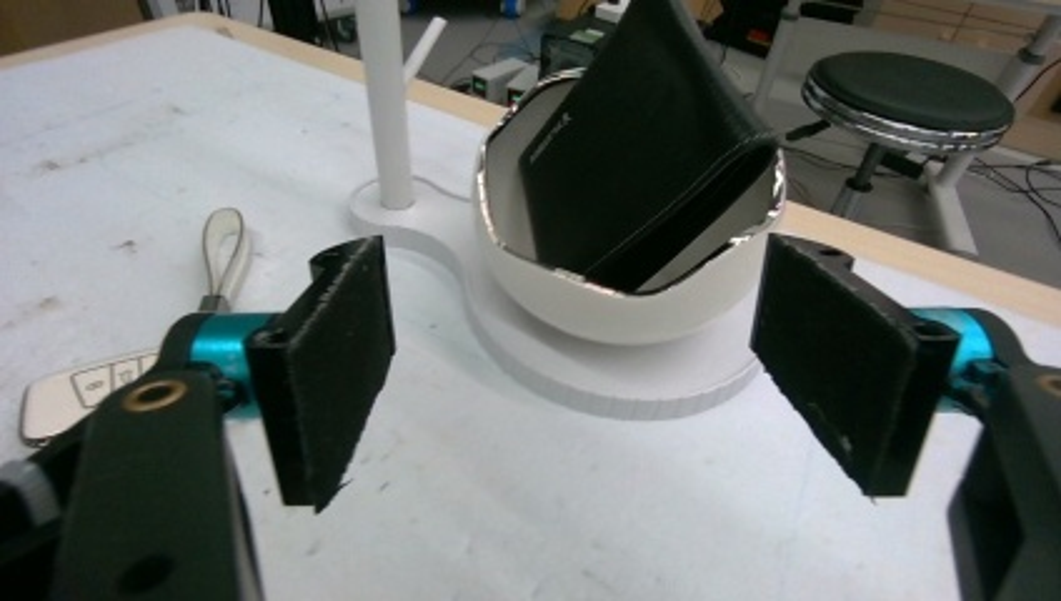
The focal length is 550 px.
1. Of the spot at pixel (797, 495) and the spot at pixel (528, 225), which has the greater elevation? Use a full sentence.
Of the spot at pixel (797, 495) and the spot at pixel (528, 225), the spot at pixel (528, 225) is higher.
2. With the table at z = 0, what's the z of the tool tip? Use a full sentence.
The tool tip's height over the table is 4.7 inches.
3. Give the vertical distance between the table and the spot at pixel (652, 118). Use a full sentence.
Relative to the table, the height of the spot at pixel (652, 118) is 4.4 inches.
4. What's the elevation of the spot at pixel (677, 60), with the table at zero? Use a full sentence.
Relative to the table, the height of the spot at pixel (677, 60) is 5.1 inches.
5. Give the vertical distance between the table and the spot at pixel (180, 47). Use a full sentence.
The spot at pixel (180, 47) is 0.0 inches above the table.
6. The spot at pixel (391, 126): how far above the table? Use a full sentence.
Relative to the table, the height of the spot at pixel (391, 126) is 2.5 inches.
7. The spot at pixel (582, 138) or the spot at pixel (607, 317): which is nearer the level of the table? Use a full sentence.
The one that's lower is the spot at pixel (607, 317).
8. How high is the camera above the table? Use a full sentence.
The camera is 7.9 inches above the table.
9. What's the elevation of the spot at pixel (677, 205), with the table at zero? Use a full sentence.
The spot at pixel (677, 205) is 3.8 inches above the table.
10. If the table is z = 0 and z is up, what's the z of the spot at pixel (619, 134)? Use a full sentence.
Measured up from the table, the spot at pixel (619, 134) is at 3.9 inches.
